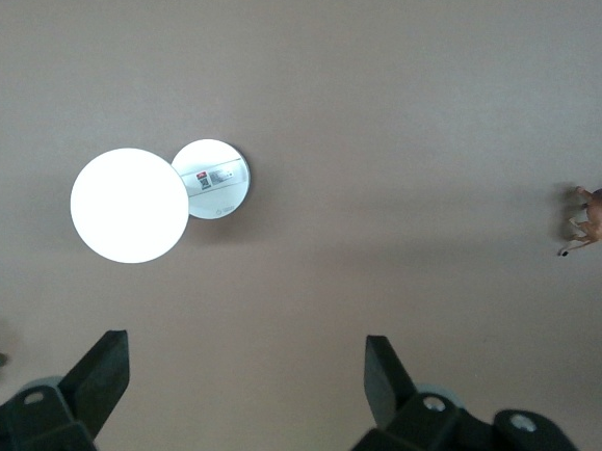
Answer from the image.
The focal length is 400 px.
For the fingers to line up with the white round disc seen at (129, 199), the hand should shift 13.4 centimeters left.
The forward offset of the white round disc seen at (129, 199) from the gripper's fingertips along the gripper's axis is 24.6 centimeters.
Seen from the hand camera, aiming at the white round disc seen at (129, 199) calls for a shift up.
